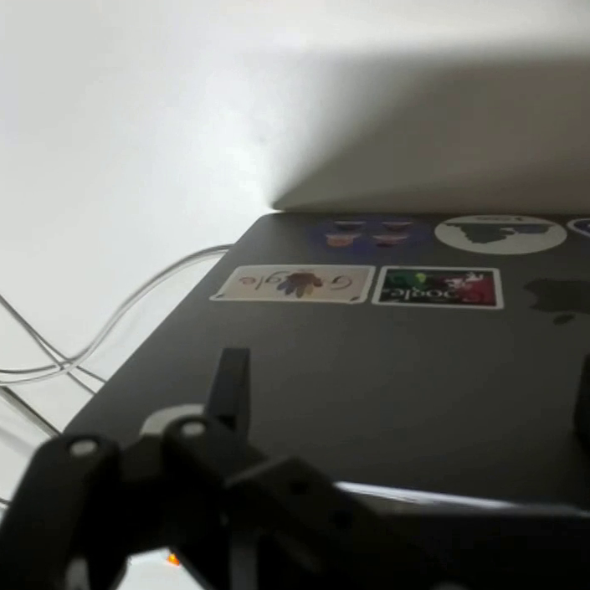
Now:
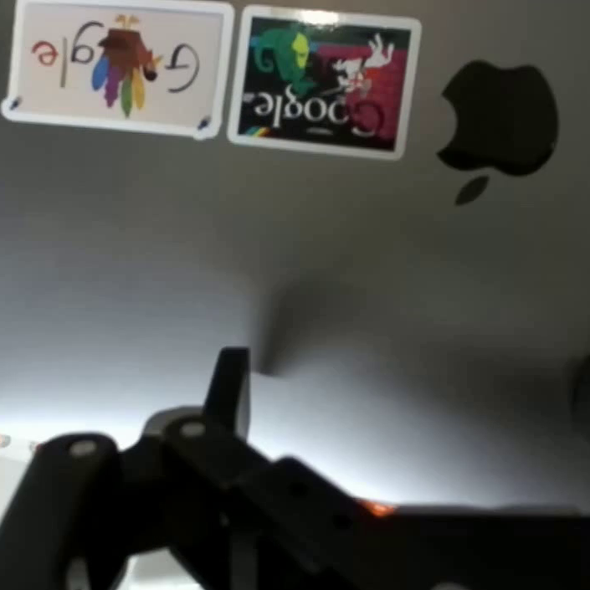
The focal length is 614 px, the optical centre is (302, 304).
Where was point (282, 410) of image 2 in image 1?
hidden
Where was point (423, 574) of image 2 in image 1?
on the gripper
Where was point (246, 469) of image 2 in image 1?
on the gripper
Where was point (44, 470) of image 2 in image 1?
on the gripper
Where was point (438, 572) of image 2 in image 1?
on the gripper
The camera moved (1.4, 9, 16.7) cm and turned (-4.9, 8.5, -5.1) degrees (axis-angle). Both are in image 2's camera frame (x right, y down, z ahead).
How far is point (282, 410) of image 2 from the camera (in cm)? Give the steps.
In image 1: hidden, so can't triangulate
Depth by eye ~ 16.8 cm
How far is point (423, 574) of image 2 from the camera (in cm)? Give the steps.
In image 1: it moves with the camera, so can't triangulate
Depth by eye ~ 7.2 cm
